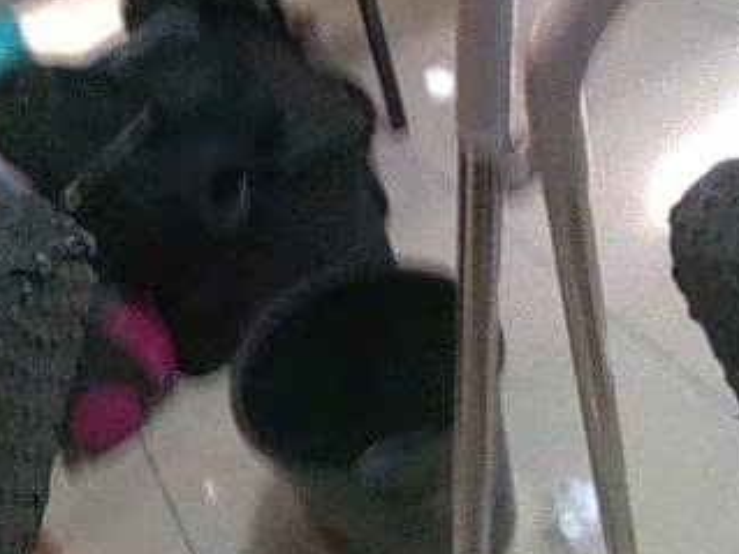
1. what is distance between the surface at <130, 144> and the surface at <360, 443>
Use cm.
42.8 centimeters
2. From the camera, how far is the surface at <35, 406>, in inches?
3.3 inches
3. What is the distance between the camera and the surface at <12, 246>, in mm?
83 millimeters
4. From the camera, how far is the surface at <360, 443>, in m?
1.063 meters
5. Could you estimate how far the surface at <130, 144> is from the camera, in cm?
107.8 centimeters
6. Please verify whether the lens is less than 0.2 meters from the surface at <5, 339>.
yes
